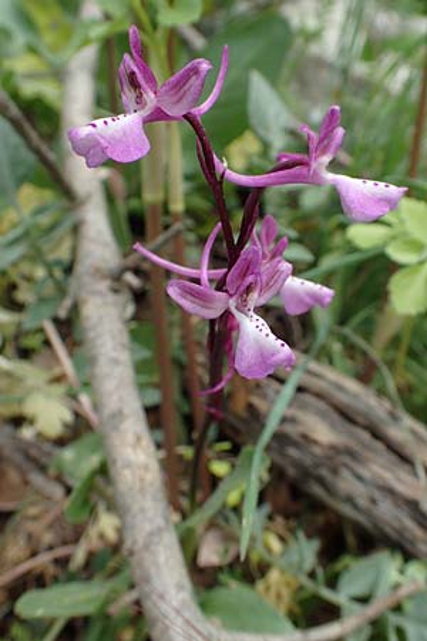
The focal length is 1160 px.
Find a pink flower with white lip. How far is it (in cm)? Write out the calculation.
Position in the image: (318, 174)
Edge pixels: (215, 158), (402, 195)
Apparent span = sqrt((402 - 215)**2 + (195 - 158)**2) = 191 px
Physical span ~ 2.8 cm
Depth = focal length * physical span / apparent span = 1160 * 2.8 / 191 = 17.0 cm
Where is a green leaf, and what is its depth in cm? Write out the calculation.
Position in the image: (269, 433)
Edge pixels: (241, 556), (326, 322)
Apparent span = sqrt((326 - 241)**2 + (556 - 322)**2) = 249 px
Physical span ~ 5.0 cm
Depth = focal length * physical span / apparent span = 1160 * 5.0 / 249 = 23.3 cm
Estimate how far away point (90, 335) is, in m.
0.263
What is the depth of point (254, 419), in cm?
28.6
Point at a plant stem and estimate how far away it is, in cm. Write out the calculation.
Position in the image: (161, 304)
Edge pixels: (153, 127), (175, 506)
Apparent span = sqrt((175 - 153)**2 + (506 - 127)**2) = 380 px
Physical span ~ 8.3 cm
Depth = focal length * physical span / apparent span = 1160 * 8.3 / 380 = 25.3 cm
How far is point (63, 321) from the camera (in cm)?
34.0
